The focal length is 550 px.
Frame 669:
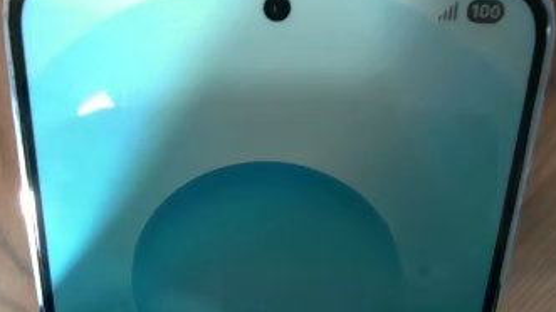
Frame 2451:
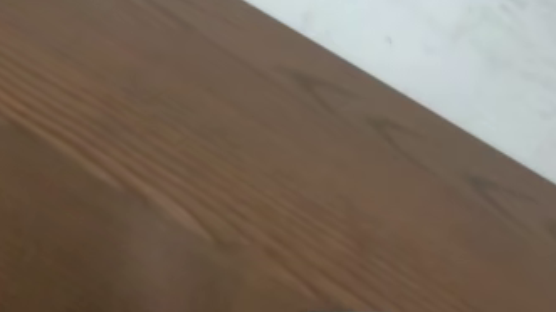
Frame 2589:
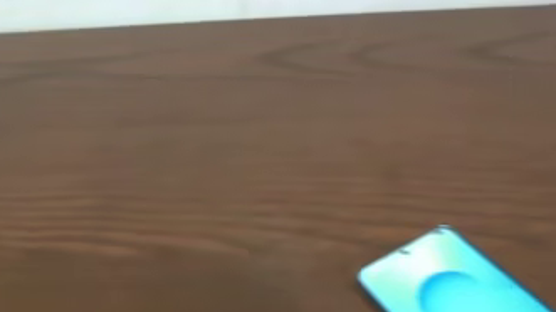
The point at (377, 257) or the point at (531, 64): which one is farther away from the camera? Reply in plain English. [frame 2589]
The point at (531, 64).

